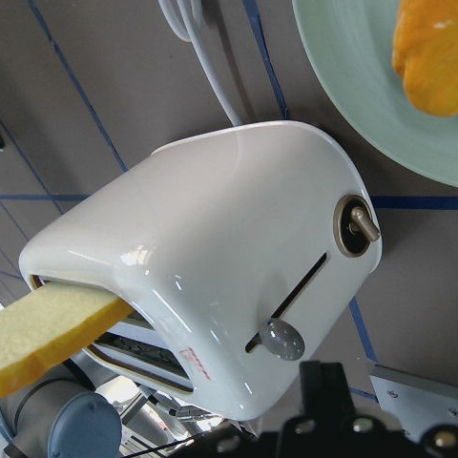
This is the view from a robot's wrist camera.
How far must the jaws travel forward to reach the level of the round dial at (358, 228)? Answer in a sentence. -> In the gripper's forward direction, the gap from the tips to the round dial at (358, 228) measures 13.9 centimetres.
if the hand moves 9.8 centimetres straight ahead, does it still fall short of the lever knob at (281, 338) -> Nope
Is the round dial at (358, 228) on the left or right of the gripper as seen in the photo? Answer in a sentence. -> Measured against the claw, the round dial at (358, 228) lies right.
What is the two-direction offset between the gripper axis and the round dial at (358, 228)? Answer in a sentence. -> The alignment correction needed for the round dial at (358, 228) in the gripper's frame is 3.4 centimetres to the right and 4.6 centimetres up.
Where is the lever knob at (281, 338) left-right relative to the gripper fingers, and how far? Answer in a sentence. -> The off-center distance of the lever knob at (281, 338) from the gripper centerline is 1.6 centimetres to the left.
